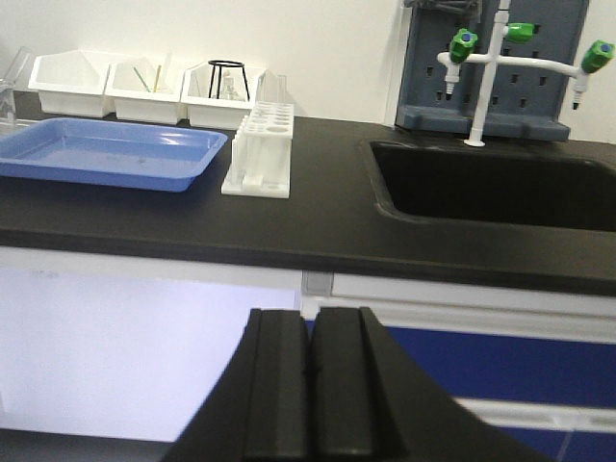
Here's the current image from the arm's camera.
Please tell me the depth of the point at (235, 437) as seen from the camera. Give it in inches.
about 3.0 inches
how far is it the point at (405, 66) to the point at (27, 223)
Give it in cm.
about 91.0 centimeters
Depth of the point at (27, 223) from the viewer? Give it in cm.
about 55.5 centimeters
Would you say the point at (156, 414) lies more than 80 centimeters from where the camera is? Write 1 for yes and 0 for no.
1
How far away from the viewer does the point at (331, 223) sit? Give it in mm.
about 624 millimeters
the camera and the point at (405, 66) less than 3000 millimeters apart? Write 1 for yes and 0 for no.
1
